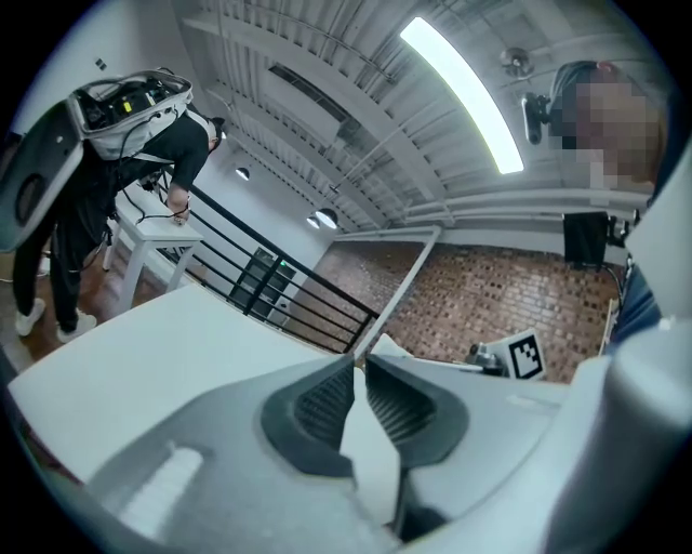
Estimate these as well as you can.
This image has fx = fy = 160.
In the real scene, the point at (463, 275) and the point at (424, 145) are separated by 5.0ft, point to point.
The point at (213, 236) sits 12.2ft from the camera.
In terms of distance to the camera, between the point at (201, 326) and the point at (424, 145) the larger belongs to the point at (424, 145).
From the viewpoint of this photo, the point at (253, 297) is 4.9ft away.
